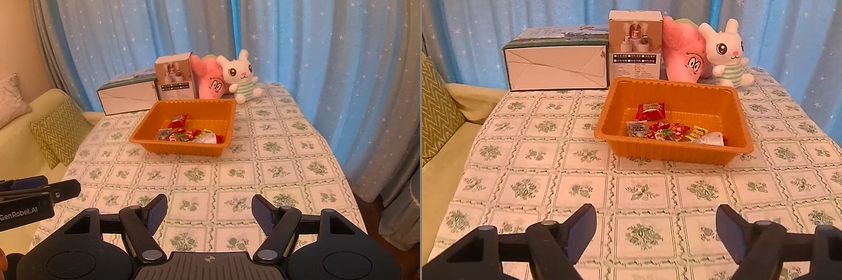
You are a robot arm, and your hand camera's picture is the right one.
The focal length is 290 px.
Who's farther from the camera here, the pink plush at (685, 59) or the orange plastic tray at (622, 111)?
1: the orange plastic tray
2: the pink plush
2

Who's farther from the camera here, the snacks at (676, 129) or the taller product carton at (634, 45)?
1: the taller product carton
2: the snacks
1

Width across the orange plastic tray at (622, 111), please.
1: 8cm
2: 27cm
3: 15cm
2

